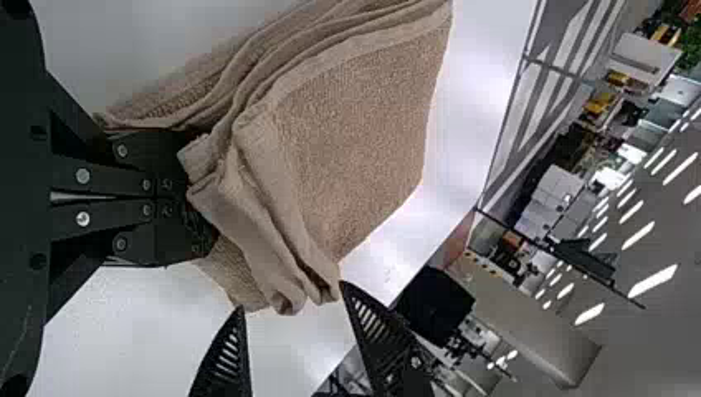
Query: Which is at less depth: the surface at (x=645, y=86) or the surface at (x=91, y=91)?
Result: surface at (x=91, y=91)
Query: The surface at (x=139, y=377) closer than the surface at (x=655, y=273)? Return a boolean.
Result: true
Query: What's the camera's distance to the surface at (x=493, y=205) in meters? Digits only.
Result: 6.596
